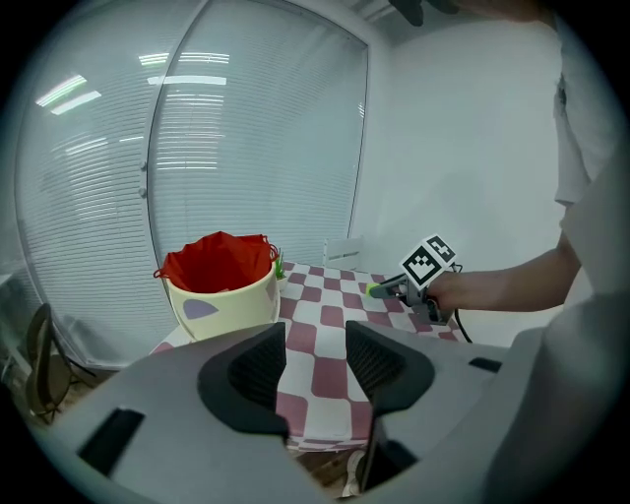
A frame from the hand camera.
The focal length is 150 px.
Question: Where along the depth axis is the red liner, counting from the camera? (Use 'not visible' if it's out of view.)
Answer: That's 11 inches.

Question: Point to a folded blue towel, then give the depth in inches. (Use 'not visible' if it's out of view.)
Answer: not visible

